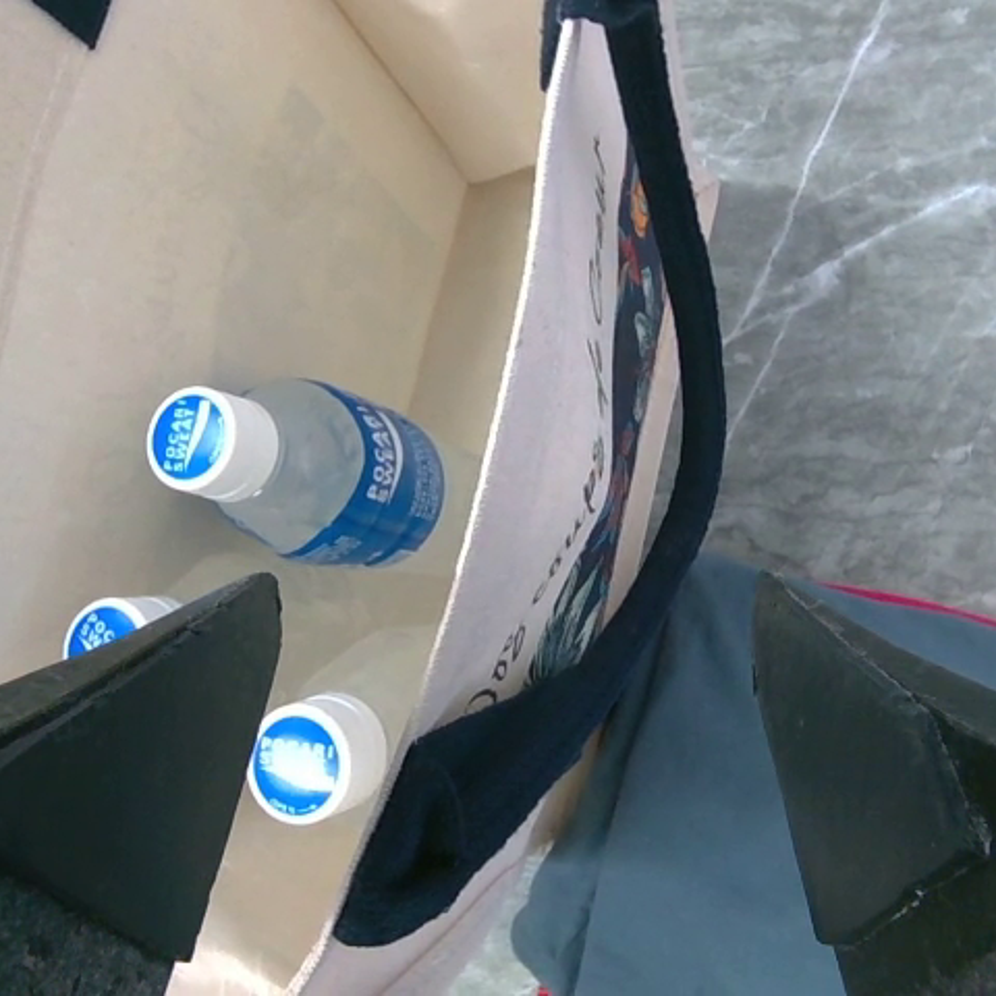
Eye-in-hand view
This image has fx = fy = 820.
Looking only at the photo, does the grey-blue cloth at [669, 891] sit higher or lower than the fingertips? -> In the photo, the grey-blue cloth at [669, 891] appears lower than the fingertips.
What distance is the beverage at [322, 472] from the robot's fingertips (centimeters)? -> Close to 12.6 centimeters.
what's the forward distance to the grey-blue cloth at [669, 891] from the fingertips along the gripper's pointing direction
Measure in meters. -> It's 0.006 meters.
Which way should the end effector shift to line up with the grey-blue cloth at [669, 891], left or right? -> The grey-blue cloth at [669, 891]? right.
